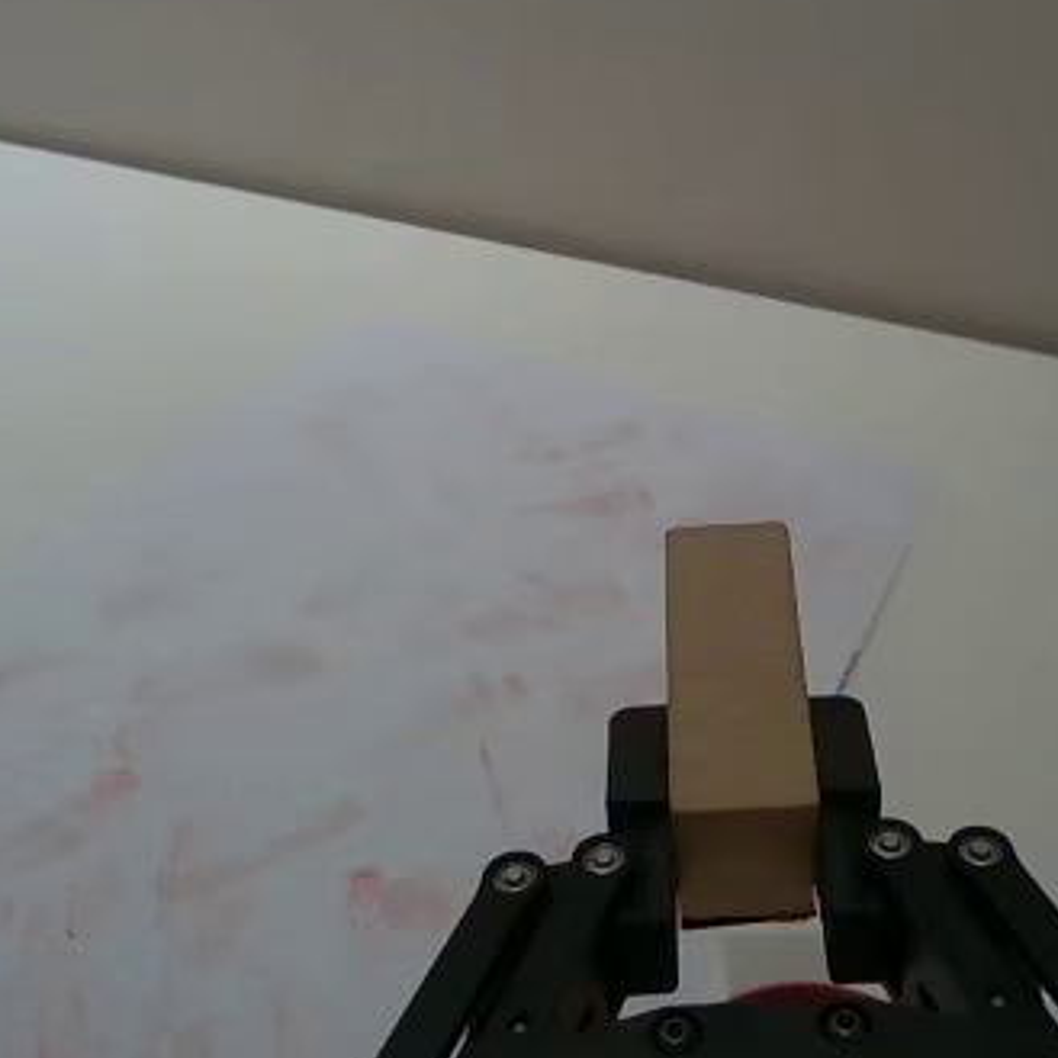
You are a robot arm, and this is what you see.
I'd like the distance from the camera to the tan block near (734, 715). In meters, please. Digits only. 0.163
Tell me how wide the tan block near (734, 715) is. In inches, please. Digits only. 0.7
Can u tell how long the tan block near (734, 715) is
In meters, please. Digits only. 0.052
